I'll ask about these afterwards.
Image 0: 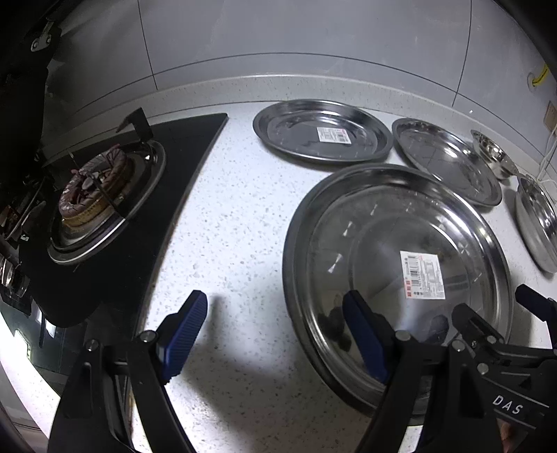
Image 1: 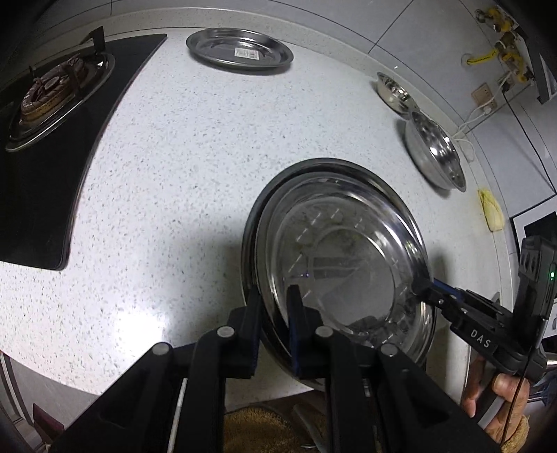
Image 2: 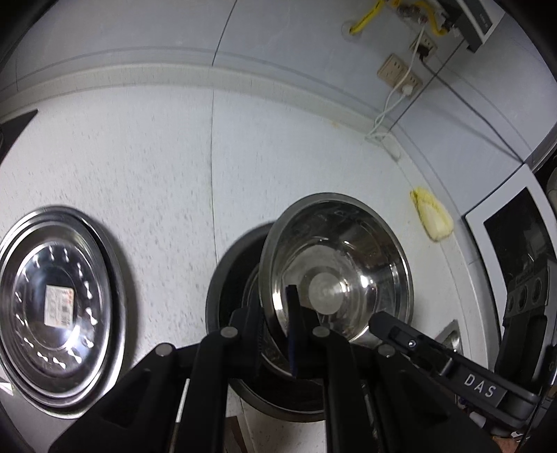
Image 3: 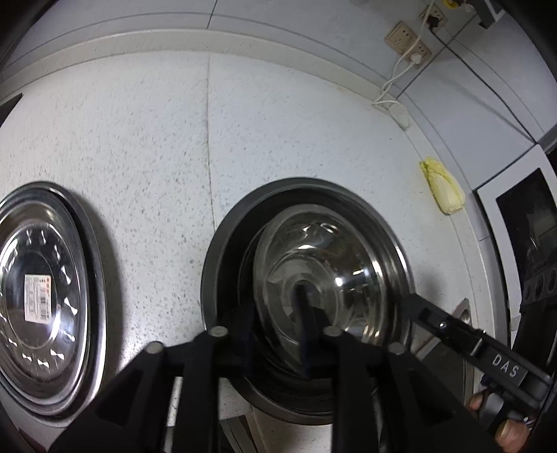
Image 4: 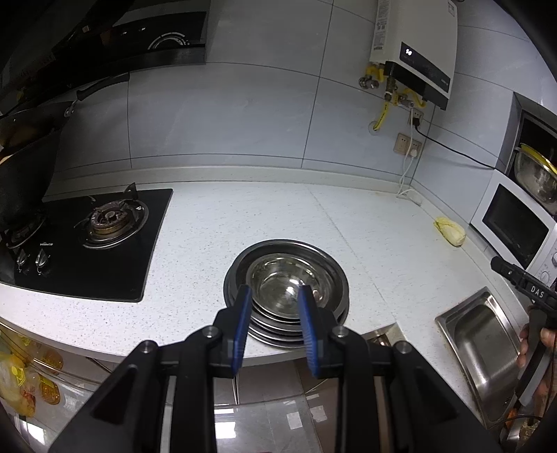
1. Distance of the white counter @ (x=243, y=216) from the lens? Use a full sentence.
Looking through the camera, the white counter @ (x=243, y=216) is about 53.4 cm away.
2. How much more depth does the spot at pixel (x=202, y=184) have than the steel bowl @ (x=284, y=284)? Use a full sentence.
Taking the steel bowl @ (x=284, y=284) as the reference, the spot at pixel (x=202, y=184) is farther away by 28.5 cm.
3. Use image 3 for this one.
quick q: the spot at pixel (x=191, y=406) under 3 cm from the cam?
No
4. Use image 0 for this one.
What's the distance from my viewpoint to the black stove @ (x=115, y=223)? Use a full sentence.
The depth of the black stove @ (x=115, y=223) is 16.0 cm.
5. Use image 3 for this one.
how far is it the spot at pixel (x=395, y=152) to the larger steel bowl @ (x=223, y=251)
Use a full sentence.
The 3D distance between the spot at pixel (x=395, y=152) and the larger steel bowl @ (x=223, y=251) comes to 44.5 cm.
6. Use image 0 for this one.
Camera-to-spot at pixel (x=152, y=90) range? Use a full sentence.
The spot at pixel (x=152, y=90) appears at a camera distance of 30.1 cm.
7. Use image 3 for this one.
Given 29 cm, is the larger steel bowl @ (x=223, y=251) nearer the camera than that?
Yes
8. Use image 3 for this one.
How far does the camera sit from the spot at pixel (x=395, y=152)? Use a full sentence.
The z-distance from the camera to the spot at pixel (x=395, y=152) is 39.8 cm.
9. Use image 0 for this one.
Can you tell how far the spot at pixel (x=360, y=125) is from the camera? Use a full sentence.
The image puts the spot at pixel (x=360, y=125) at a depth of 25.6 cm.
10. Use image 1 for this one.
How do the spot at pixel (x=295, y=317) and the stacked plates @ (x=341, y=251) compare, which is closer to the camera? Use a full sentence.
Out of the spot at pixel (x=295, y=317) and the stacked plates @ (x=341, y=251), closest to the camera is the spot at pixel (x=295, y=317).
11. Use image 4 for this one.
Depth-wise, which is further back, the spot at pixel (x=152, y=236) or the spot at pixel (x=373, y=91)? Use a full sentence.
Between the spot at pixel (x=152, y=236) and the spot at pixel (x=373, y=91), the more distant from the lens is the spot at pixel (x=373, y=91).
